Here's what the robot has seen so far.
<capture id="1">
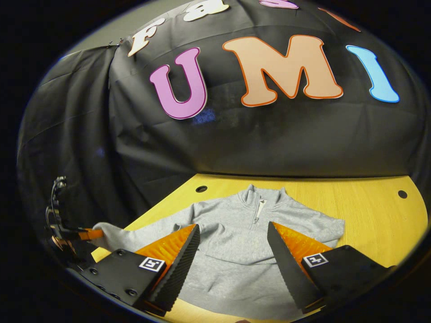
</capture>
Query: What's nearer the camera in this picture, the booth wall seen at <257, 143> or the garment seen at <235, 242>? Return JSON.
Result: {"estimate": "garment"}
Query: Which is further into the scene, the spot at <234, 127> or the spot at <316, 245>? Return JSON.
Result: {"estimate": "spot at <234, 127>"}
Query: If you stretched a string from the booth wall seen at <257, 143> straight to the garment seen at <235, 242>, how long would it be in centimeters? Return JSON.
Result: {"estimate_cm": 39.2}
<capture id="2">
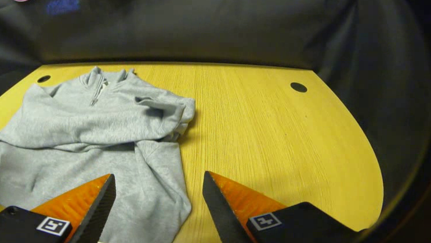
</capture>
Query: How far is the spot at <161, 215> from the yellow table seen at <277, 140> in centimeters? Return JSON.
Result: {"estimate_cm": 25.8}
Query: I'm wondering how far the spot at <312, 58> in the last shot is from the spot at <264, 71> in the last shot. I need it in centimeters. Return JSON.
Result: {"estimate_cm": 23.9}
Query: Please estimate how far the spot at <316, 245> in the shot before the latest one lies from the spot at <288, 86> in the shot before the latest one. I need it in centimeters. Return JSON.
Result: {"estimate_cm": 48.8}
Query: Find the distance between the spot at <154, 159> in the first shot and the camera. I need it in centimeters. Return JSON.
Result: {"estimate_cm": 70.5}
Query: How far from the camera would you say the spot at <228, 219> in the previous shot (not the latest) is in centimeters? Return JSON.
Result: {"estimate_cm": 38.4}
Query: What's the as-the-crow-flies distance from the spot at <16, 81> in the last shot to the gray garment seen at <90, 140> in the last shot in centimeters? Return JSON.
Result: {"estimate_cm": 67.6}
